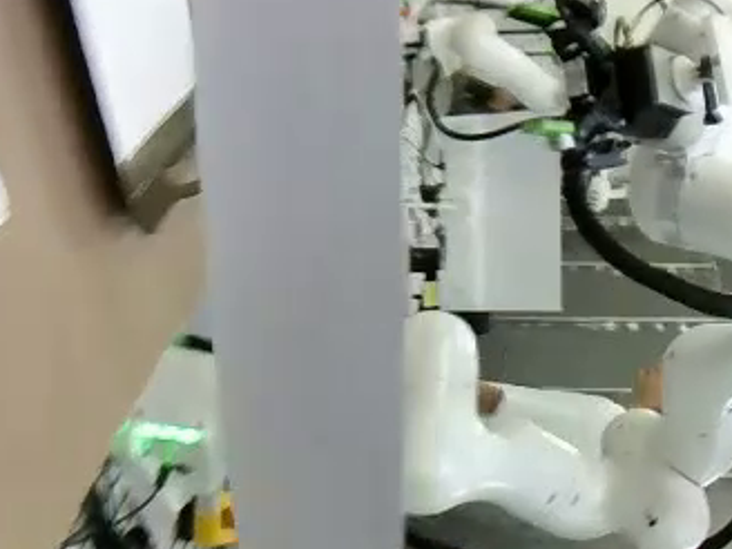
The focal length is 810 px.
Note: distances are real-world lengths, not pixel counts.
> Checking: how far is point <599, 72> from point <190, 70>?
About 36.7 centimeters.
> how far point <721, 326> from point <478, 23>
About 161.1 centimeters.
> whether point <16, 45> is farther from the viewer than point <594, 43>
No.
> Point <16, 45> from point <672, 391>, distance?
About 77.2 centimeters.
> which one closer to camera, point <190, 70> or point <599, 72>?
Point <599, 72>.
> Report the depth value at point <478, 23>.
About 222.2 centimeters.
